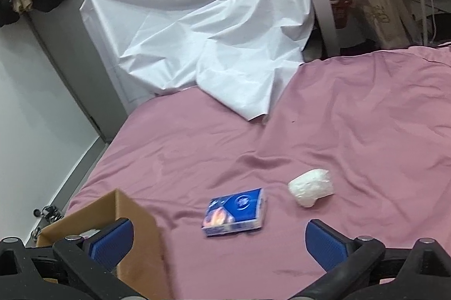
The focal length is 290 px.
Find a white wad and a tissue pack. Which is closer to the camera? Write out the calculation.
White wad: pixel (310, 192), depth ≈ 28.8 cm
Tissue pack: pixel (235, 213), depth ≈ 32.2 cm
Depths: 28.8 < 32.2
Closer to the camera: white wad
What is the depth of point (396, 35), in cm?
69.6
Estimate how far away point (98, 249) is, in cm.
9.4
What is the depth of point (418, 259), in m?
0.068
